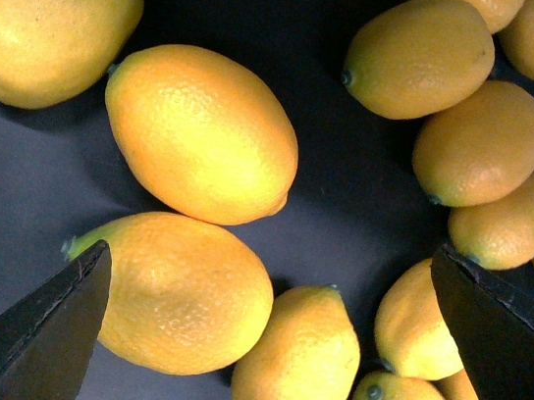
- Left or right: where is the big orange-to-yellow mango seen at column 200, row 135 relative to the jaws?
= left
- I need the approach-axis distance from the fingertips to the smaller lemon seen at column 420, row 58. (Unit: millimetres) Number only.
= 115
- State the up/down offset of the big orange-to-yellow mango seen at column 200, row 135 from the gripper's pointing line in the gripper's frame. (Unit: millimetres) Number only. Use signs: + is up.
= 11
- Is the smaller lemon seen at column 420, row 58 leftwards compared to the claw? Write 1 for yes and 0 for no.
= 0
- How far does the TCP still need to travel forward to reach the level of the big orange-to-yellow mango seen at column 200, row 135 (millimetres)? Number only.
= 49
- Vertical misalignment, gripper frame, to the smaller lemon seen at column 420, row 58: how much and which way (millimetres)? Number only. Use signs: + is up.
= 22
